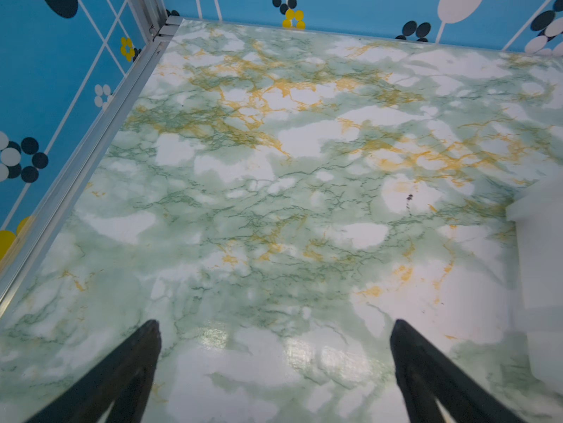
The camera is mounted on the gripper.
* **depth of the surface at <246, 402>:** 0.17 m
* **depth to the surface at <384, 341>:** 0.19 m
* **straight-line distance the surface at <222, 303> to the surface at <131, 102>:** 0.25 m
* **depth reading for the surface at <256, 47>:** 0.33 m
* **Euclidean distance the surface at <246, 402> to the surface at <417, 368>:** 0.14 m
* **depth reading for the surface at <222, 303>:** 0.20 m
* **the surface at <417, 368> observed depth:** 0.08 m
